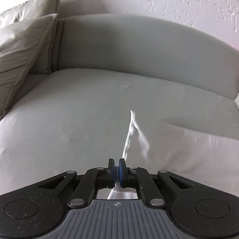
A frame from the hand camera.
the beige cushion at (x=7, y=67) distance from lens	34.1 centimeters
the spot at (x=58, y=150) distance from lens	24.9 centimeters
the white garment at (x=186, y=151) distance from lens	26.7 centimeters
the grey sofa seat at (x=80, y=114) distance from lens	33.4 centimeters
